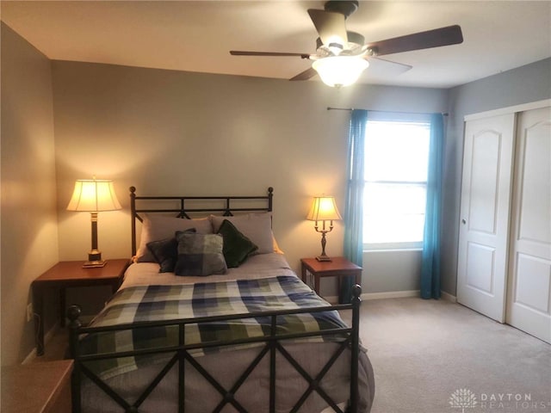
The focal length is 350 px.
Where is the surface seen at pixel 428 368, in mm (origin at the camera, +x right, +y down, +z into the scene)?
(1171, 1244, 2703)

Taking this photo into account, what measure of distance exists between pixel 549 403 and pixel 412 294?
1993mm

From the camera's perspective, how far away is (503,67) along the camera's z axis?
11.0 feet

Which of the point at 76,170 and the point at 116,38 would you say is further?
the point at 76,170

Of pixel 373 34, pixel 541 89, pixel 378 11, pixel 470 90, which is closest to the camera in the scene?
pixel 378 11

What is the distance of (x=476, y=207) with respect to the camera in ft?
12.6

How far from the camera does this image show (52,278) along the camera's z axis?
2861 millimetres

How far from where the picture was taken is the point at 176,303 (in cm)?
214

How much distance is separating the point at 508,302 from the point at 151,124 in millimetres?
3978

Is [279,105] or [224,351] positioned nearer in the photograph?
[224,351]

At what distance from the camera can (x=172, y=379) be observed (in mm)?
1642

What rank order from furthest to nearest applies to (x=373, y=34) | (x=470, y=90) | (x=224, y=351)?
1. (x=470, y=90)
2. (x=373, y=34)
3. (x=224, y=351)

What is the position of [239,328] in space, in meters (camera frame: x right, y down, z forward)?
(-0.18, 0.61, 1.78)

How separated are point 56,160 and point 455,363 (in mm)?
3896

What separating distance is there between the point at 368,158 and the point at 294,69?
4.49 ft

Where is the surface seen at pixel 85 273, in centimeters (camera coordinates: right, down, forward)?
(-161, 57, 300)

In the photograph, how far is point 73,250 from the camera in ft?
11.2

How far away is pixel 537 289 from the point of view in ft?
10.5

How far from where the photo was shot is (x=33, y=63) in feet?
9.42

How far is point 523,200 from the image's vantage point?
3330mm

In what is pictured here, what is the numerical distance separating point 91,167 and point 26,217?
0.83 m

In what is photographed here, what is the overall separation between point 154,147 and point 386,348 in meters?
2.86

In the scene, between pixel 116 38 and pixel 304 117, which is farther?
pixel 304 117
